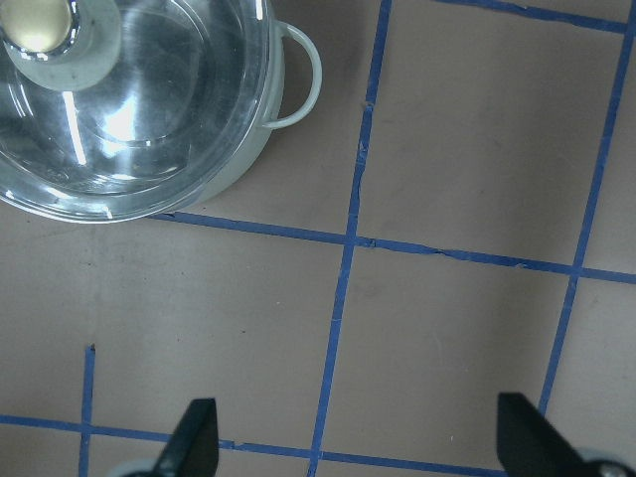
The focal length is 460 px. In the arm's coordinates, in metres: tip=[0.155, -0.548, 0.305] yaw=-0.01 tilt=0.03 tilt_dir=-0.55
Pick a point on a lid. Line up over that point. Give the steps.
Lid: at (122, 118)
Where the gripper would land: (325, 263)
Error right in the image ≈ -0.162 m
Error up in the image ≈ 0.132 m
Image right, in the arm's axes = (cos(yaw), sin(yaw)) = (cos(-0.01), sin(-0.01)) = (1.000, -0.010)
Image up, in the arm's axes = (-sin(yaw), cos(yaw)) = (0.010, 1.000)
Move = error right × image right + error up × image up = -0.162 × (1.000, -0.010) + 0.132 × (0.010, 1.000) = (-0.161, 0.134) m
New position = tip + move = (0.155, -0.548) + (-0.161, 0.134) = (-0.006, -0.414) m
Length of the move = √((-0.161)² + 0.134²) = 0.209 m
Lined up already (within 0.02 m)? 0.209 ≥ 0.02, so no
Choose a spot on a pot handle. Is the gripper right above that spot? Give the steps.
Pot handle: at (288, 30)
Where the gripper would land: (325, 263)
Error right in the image ≈ -0.028 m
Error up in the image ≈ 0.184 m
Image right, in the arm's axes = (cos(yaw), sin(yaw)) = (cos(-0.01), sin(-0.01)) = (1.000, -0.010)
Image up, in the arm's axes = (-sin(yaw), cos(yaw)) = (0.010, 1.000)
Move = error right × image right + error up × image up = -0.028 × (1.000, -0.010) + 0.184 × (0.010, 1.000) = (-0.026, 0.184) m
New position = tip + move = (0.155, -0.548) + (-0.026, 0.184) = (0.129, -0.364) m
Length of the move = √((-0.026)² + 0.184²) = 0.186 m
Lined up (within 0.02 m)? 0.186 ≥ 0.02, so no
